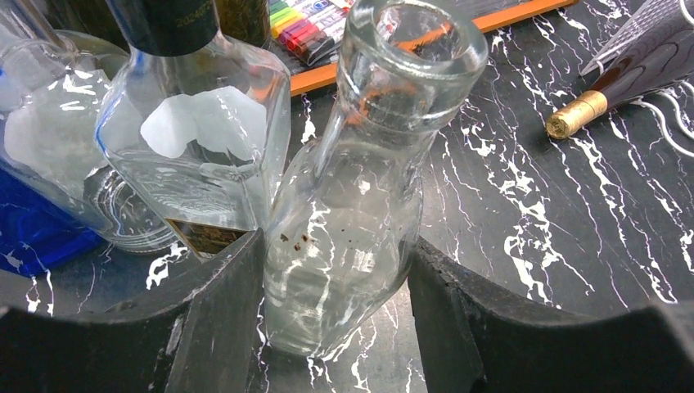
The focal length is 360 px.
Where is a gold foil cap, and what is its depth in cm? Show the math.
Location: (586, 106)
Edge pixels: (548, 134), (603, 96)
Apparent span = √((603 - 548)² + (134 - 96)²) = 67 px
Physical span ≈ 6.9 cm
Distance from the camera = focal length × physical span / apparent span = 360 × 6.9 / 67 = 37.1 cm
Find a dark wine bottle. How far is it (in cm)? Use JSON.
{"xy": [654, 65], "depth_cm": 38.7}
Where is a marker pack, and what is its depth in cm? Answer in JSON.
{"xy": [307, 20], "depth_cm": 39.6}
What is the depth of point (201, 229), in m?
0.18
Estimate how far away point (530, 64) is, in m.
0.46
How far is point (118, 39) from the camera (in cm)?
22.1
